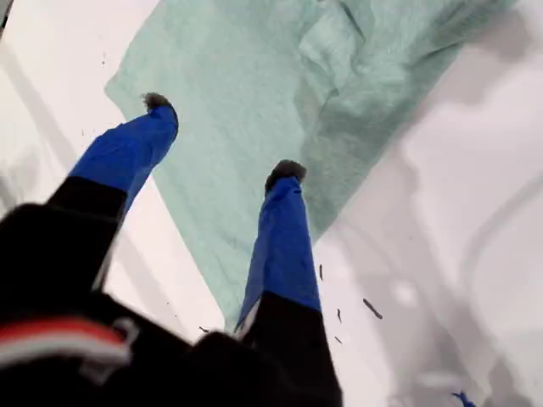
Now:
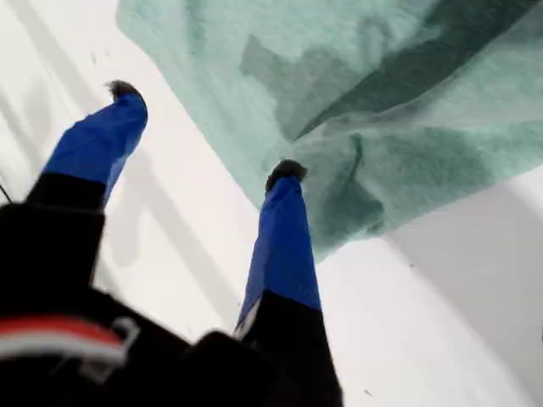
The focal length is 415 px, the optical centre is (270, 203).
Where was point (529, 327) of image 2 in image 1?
[325, 238]
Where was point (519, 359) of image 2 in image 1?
[325, 260]
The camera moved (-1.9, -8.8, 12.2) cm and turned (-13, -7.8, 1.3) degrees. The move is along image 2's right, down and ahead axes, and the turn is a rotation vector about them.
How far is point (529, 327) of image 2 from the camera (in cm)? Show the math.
Same point in image 1: (325, 238)
Lens distortion: small
Without the rotation = (325, 238) rotated by (13, 7.8, -1.3) degrees = (384, 141)
Shift in y = 141 - 327 = -186 px
Pixels from centre = 141 - 203 = -62 px
Depth = (focal length · move down - pixels from centre · move ahead) / shift = (415 · (-8.8) - (-62) · 12.2) / (-186) = (-3652 - (-756.4)) / (-186) = -2895.6 / (-186) = 15.6 cm
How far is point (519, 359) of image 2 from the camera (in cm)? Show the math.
Same point in image 1: (325, 260)
Lens distortion: small
Without the rotation = (325, 260) rotated by (13, 7.8, -1.3) degrees = (384, 164)
Shift in y = 164 - 359 = -195 px
Pixels from centre = 164 - 203 = -39 px
Depth = (focal length · move down - pixels from centre · move ahead) / shift = (415 · (-8.8) - (-39) · 12.2) / (-195) = (-3652 - (-475.8)) / (-195) = -3176.2 / (-195) = 16.3 cm
